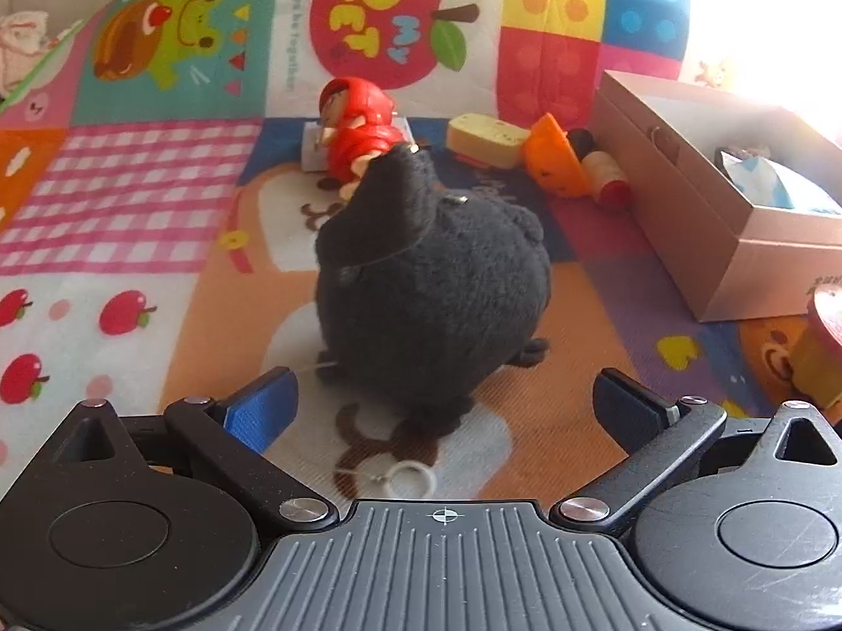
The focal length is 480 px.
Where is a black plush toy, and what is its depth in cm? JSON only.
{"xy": [433, 280], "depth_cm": 13.7}
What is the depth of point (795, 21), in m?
0.402
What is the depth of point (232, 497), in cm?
6.7
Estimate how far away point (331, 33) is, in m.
0.364
